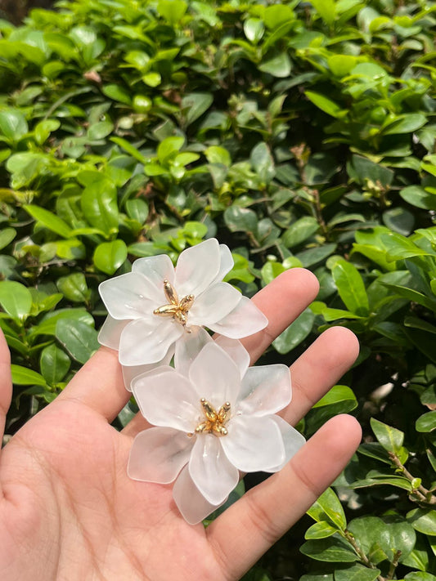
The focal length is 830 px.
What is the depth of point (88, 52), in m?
0.368
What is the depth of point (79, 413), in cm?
26.5
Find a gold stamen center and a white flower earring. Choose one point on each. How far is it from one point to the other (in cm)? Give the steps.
Gold stamen center: at (175, 305), depth ≈ 28.1 cm
White flower earring: at (211, 426), depth ≈ 26.8 cm
Gap in the image plane ≈ 4.1 cm
Depth gap = 28.1 − 26.8 = 1.3 cm
Distance = √(gap in the image plane² + depth gap²) = √(4.1² + 1.3²) = 4.3 cm
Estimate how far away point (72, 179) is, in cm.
32.2
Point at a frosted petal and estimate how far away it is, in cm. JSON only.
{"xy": [167, 399], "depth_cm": 26.8}
